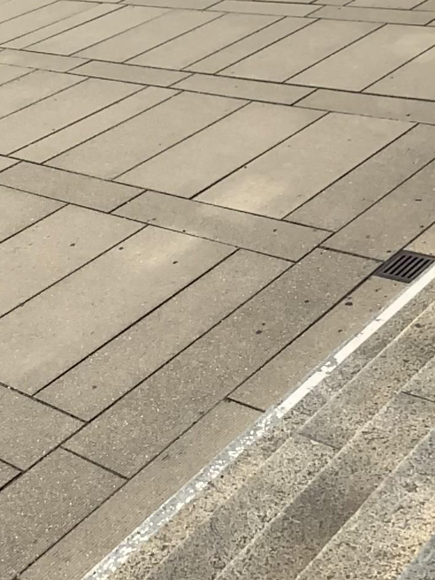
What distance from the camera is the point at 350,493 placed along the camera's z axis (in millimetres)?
3146

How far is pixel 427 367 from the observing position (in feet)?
12.5

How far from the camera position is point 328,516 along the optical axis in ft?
10.1

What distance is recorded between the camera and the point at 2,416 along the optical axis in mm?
4534

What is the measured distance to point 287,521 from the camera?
317 cm

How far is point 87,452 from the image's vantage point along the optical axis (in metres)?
4.20

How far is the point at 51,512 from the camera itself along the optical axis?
12.7ft

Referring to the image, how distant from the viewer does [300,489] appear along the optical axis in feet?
11.0
